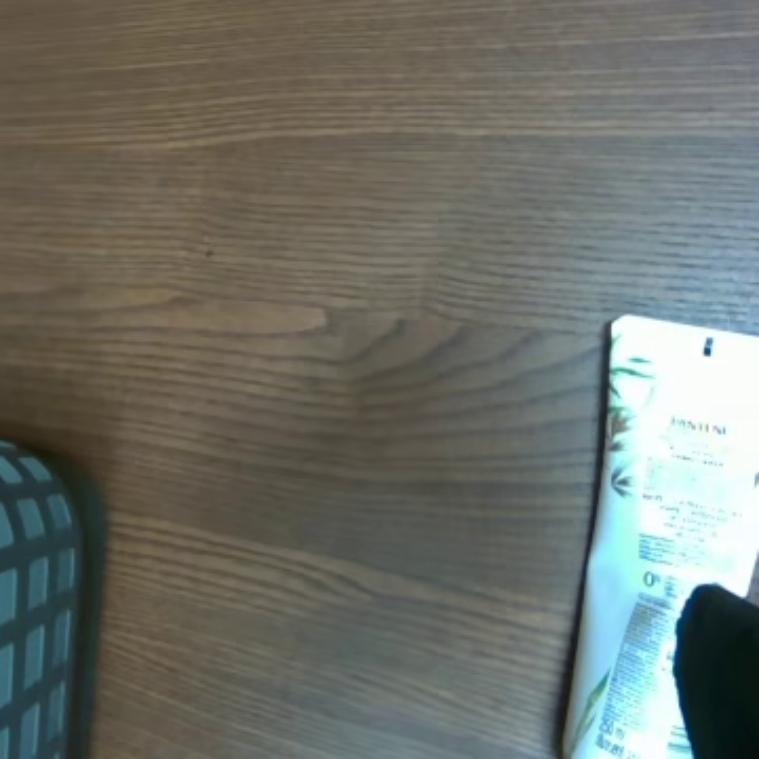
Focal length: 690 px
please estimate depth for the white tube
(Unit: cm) 28.0 cm.
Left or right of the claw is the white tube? From what I can see, right.
